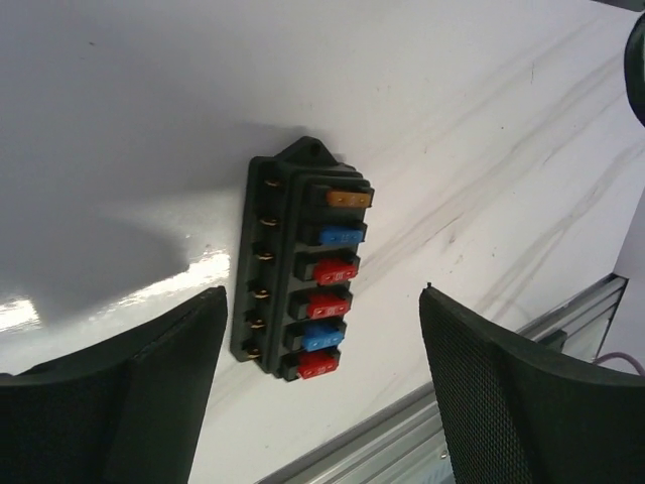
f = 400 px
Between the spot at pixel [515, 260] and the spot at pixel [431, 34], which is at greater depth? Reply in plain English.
From the camera's viewpoint, the farther of the spot at pixel [515, 260] and the spot at pixel [431, 34] is the spot at pixel [515, 260].
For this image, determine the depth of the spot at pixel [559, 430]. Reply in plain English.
The spot at pixel [559, 430] sits 5.9 centimetres from the camera.
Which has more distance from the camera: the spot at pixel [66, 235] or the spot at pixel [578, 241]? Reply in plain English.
Checking the spot at pixel [578, 241] against the spot at pixel [66, 235], the farther from the camera turns out to be the spot at pixel [578, 241].
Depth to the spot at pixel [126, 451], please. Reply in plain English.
The camera's distance to the spot at pixel [126, 451] comes out to 7.8 centimetres.
